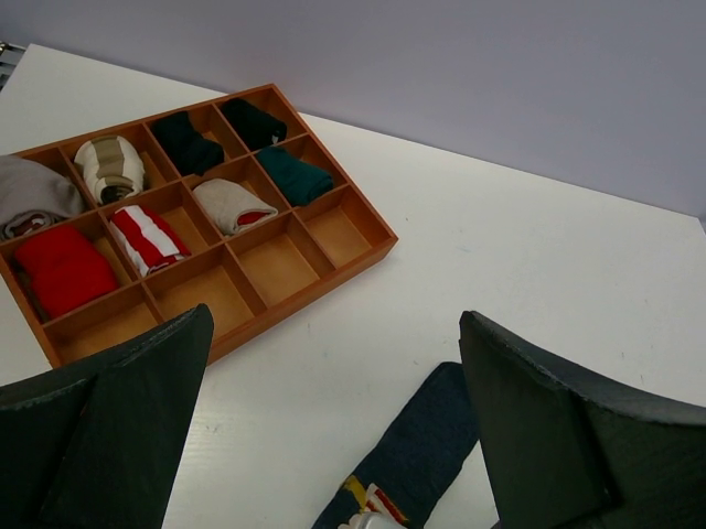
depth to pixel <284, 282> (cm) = 47.4
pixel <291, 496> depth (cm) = 38.6
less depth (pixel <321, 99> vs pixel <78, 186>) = pixel <78, 186>
